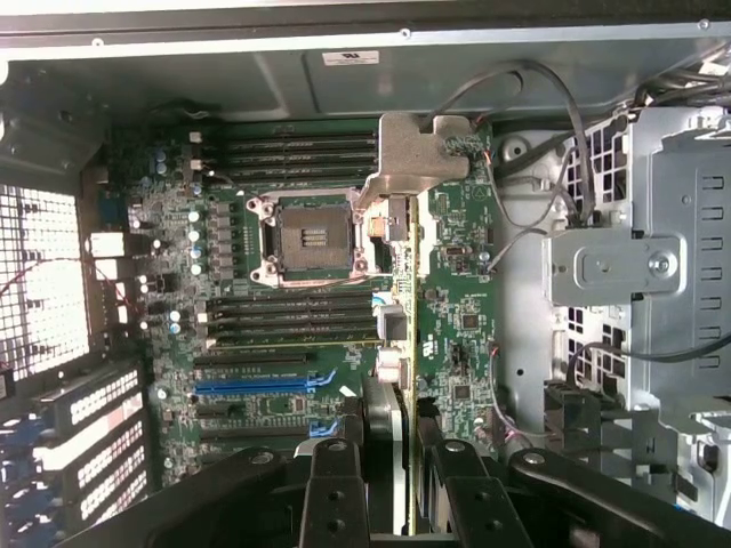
1. Is the spot at (449, 59) nearer the camera than the spot at (490, 407), or is it the reverse?
The spot at (449, 59).
2. The spot at (201, 214) — depth?
13.8 inches.
3. Tell me how far into the scene the spot at (539, 128) sits, measured from the camera.
14.5 inches.
4. depth from camera for the spot at (185, 274)
14.0 inches.
5. Measure the spot at (539, 128) to the spot at (184, 23), straight line.
11.1 inches.
6. Say the depth of the spot at (184, 23).
7.8 inches.
7. How far does the camera sit from the spot at (673, 49)?
9.5 inches.
8. If you stretched a string from the spot at (490, 407) straight to the spot at (673, 49), how long would it be?
10.6 inches.
